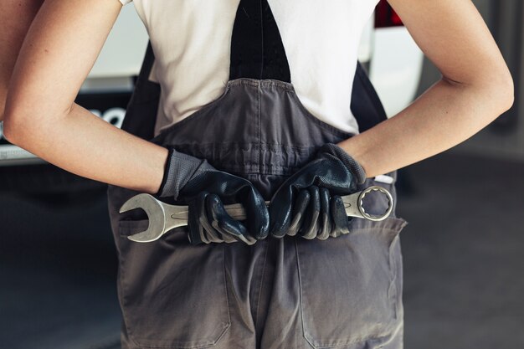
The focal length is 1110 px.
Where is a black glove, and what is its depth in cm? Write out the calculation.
Location: (211, 199)
Edge pixels: (166, 166), (264, 238)
Size in the image = sqrt((264 - 166)^2 + (238 - 166)^2) = 122 px
True size: about 16.3 cm
Distance = focal length * true size / size in the image = 1110 * 16.3 / 122 = 148.3 cm
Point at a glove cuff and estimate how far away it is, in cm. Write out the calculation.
Location: (179, 172)
Edge pixels: (157, 196), (194, 156)
Size in the image = sqrt((194 - 157)^2 + (196 - 156)^2) = 54 px
True size: about 7.3 cm
Distance = focal length * true size / size in the image = 1110 * 7.3 / 54 = 150.1 cm
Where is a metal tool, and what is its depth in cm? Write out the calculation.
Location: (235, 211)
Edge pixels: (120, 211), (391, 203)
Size in the image = sqrt((391 - 120)^2 + (211 - 203)^2) = 271 px
True size: about 36.7 cm
Distance = focal length * true size / size in the image = 1110 * 36.7 / 271 = 150.3 cm
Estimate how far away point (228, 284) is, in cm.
148.5
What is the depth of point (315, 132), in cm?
152.9
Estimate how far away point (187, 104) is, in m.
1.509
